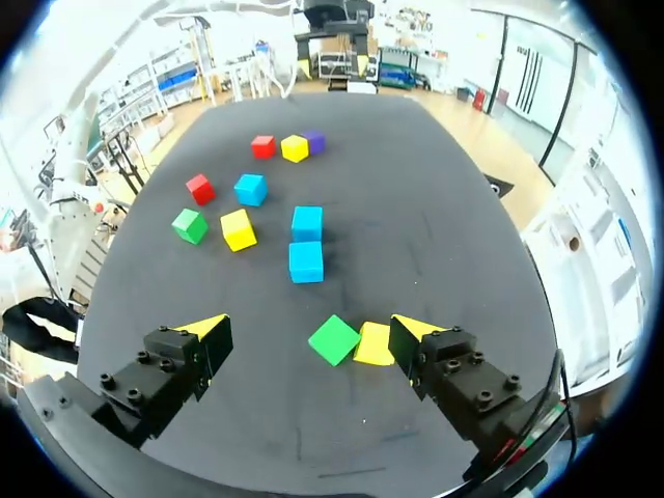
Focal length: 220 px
(1) From where the camera stands, is the point at (336,76) or the point at (340,375) closer?
Solution: The point at (340,375)
(2) Which lies at a shorter distance from the camera: the point at (344,185) or the point at (141,319)?
Solution: The point at (141,319)
(3) Work out how far the point at (340,375) is from the point at (344,185).
Solution: 23.7 cm
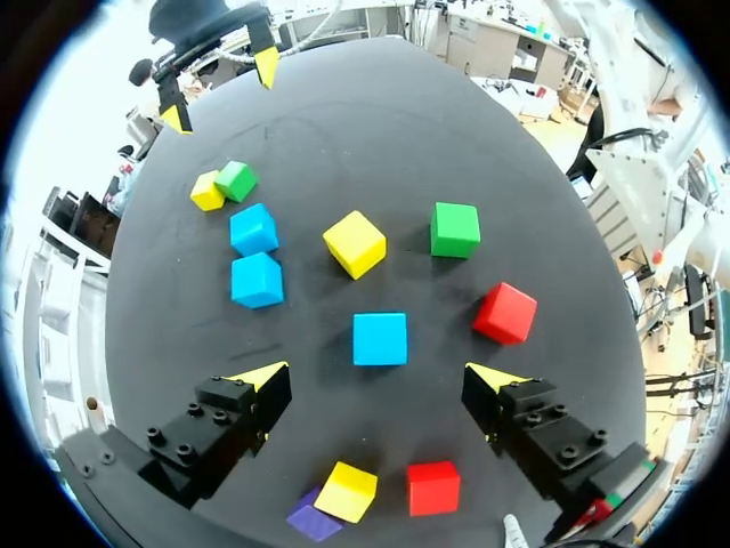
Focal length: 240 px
(4) From where the camera stands, is the point at (522,291) or the point at (281,131) closer?
Solution: The point at (522,291)
(5) Which lies at a shorter distance from the camera: the point at (291,433) or the point at (473,136)?
Solution: The point at (291,433)
(6) Work out how far the point at (522,291) is from the point at (384,199).
Solution: 14.0 cm
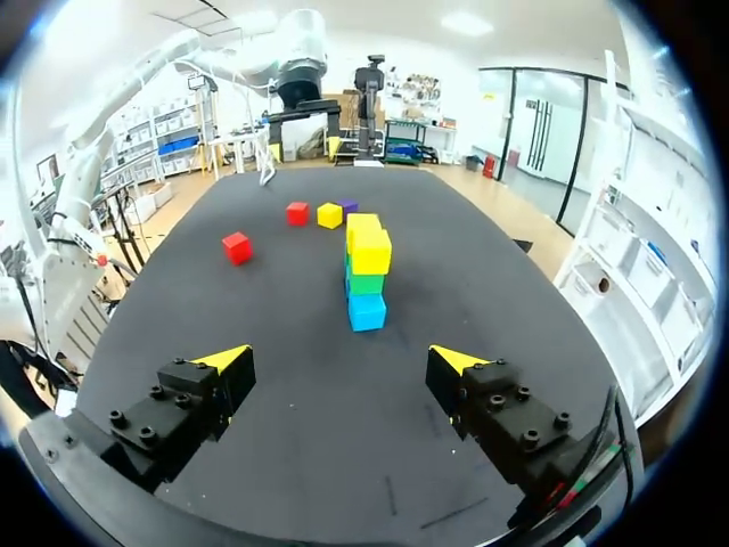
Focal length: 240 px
(7) From where the camera stands, is the point at (180,417) or the point at (262,107) closer?
Solution: The point at (180,417)
(8) Which lies at a shorter distance from the camera: the point at (484,305) or the point at (355,173)?
Solution: The point at (484,305)
(9) Work out how far the point at (522,367) is from the point at (355,173).
Solution: 61.3 cm
